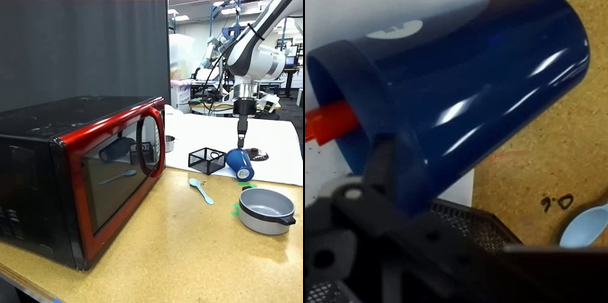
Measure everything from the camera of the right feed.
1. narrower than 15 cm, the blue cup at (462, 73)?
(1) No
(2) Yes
2
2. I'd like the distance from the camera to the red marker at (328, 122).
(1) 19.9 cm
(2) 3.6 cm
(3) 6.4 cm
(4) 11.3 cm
1
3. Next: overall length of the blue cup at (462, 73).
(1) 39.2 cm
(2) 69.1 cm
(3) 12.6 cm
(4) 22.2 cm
3
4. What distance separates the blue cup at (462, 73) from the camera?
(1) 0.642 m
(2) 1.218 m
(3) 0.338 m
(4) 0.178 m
4
